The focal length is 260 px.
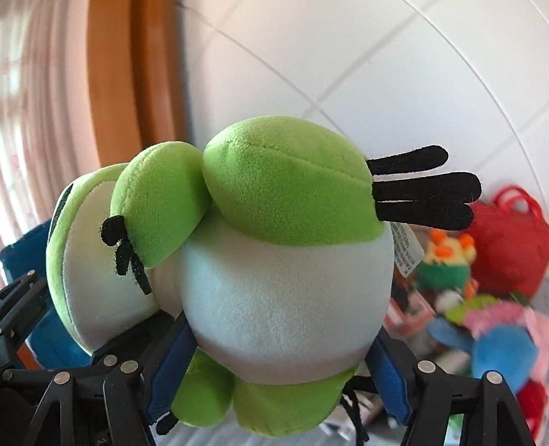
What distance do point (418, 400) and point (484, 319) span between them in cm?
34.7

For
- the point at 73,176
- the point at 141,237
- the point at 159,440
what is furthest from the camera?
the point at 73,176

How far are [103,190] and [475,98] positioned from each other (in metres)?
0.735

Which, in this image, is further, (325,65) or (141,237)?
(325,65)

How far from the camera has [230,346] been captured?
0.084m

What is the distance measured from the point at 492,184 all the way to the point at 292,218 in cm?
72.7

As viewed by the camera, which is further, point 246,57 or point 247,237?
point 246,57

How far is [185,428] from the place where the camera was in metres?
0.291

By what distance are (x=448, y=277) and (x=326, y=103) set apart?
1.645 ft

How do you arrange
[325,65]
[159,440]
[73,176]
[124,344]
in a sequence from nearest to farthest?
[124,344] → [159,440] → [325,65] → [73,176]

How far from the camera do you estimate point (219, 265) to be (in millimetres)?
86

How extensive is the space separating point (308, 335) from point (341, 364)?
23 mm

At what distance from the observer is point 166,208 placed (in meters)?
0.076

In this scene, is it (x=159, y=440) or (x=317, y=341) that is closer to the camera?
(x=317, y=341)

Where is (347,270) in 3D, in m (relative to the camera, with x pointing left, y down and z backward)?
(-0.024, 0.015, -0.080)

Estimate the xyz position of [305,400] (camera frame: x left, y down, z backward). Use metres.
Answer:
(-0.012, 0.071, -0.085)

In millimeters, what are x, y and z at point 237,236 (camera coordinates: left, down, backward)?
(12, 4, -86)

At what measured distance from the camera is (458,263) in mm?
393

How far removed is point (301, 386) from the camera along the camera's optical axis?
86 millimetres

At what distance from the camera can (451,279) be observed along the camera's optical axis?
38.8 cm

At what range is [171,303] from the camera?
0.113m

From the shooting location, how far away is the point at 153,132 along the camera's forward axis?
2.376 ft
